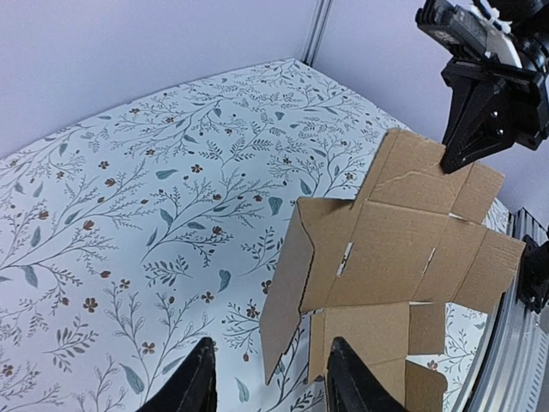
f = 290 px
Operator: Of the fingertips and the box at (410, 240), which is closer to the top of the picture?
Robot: the box at (410, 240)
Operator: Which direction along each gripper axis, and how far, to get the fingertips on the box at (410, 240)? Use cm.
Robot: right by 11.4, down by 3.7, forward by 12.8
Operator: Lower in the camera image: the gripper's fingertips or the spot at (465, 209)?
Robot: the gripper's fingertips
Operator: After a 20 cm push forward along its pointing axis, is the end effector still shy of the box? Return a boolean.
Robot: false
